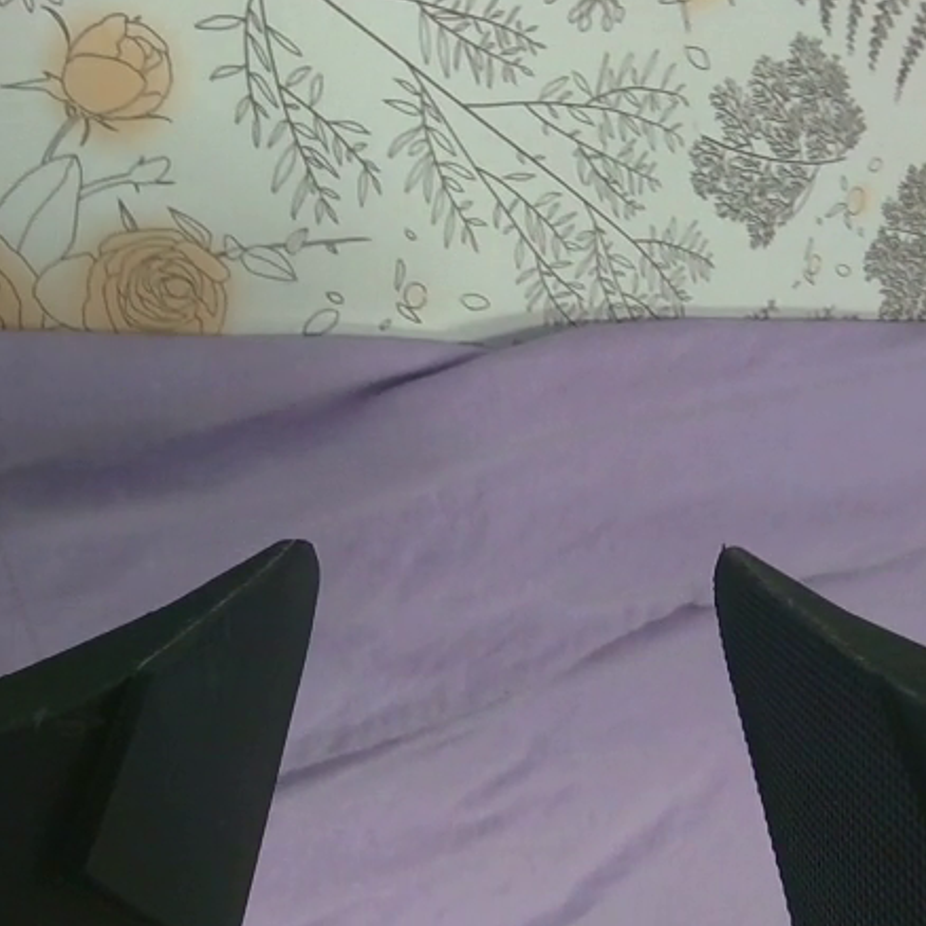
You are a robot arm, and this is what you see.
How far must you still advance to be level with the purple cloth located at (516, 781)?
12 millimetres
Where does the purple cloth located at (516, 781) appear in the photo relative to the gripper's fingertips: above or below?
below
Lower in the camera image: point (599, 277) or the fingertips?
the fingertips
